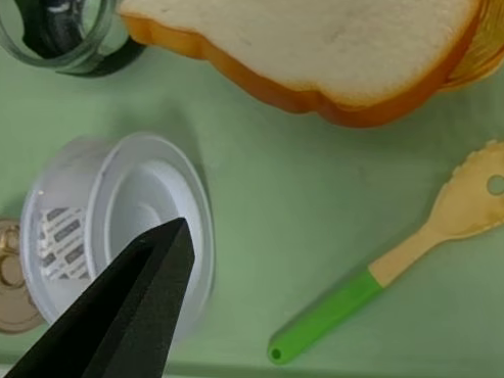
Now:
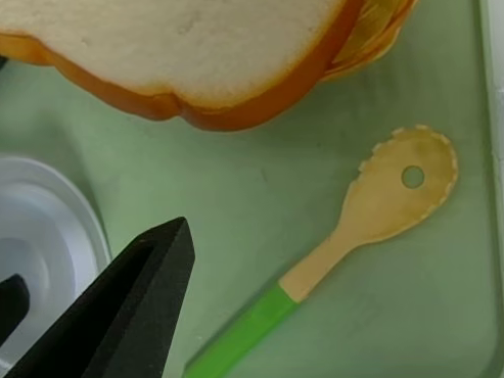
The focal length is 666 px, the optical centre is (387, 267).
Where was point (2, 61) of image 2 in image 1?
[138, 54]
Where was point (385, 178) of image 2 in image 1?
[473, 183]
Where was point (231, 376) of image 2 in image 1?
[313, 349]
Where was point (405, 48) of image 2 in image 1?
[500, 72]
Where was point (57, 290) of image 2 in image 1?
hidden
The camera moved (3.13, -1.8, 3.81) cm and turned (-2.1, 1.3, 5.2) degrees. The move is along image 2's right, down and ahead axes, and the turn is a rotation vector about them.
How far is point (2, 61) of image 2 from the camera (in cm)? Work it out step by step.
Same point in image 1: (138, 54)
Lens distortion: small
Without the rotation = (138, 54) rotated by (2.1, -1.3, -5.2) degrees = (98, 49)
Shift in x = 98 − 2 = 96 px
Pixels from centre = 98 − 387 = -289 px
Depth = (focal length × move right − pixels from centre × move ahead) / shift = (666 × 3.13 − (-289) × 3.81) / 96 = (2084.58 − (-1101.09)) / 96 = 3185.67 / 96 = 33.2 cm
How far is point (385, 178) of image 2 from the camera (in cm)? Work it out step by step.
Same point in image 1: (473, 183)
Lens distortion: small
Without the rotation = (473, 183) rotated by (2.1, -1.3, -5.2) degrees = (449, 152)
Shift in x = 449 − 385 = 64 px
Pixels from centre = 449 − 387 = 62 px
Depth = (focal length × move right − pixels from centre × move ahead) / shift = (666 × 3.13 − 62 × 3.81) / 64 = (2084.58 − 236.22) / 64 = 1848.36 / 64 = 28.9 cm
